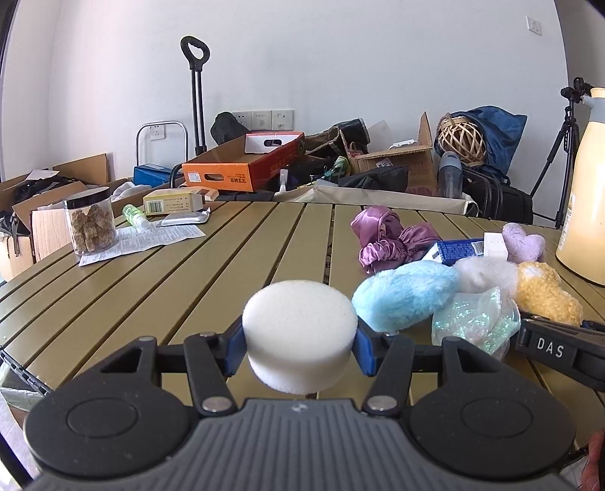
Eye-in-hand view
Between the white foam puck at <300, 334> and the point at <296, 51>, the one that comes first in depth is the white foam puck at <300, 334>.
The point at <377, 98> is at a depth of 0.96 m.
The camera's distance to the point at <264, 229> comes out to 0.45 m.
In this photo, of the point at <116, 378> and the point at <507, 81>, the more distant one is the point at <507, 81>.
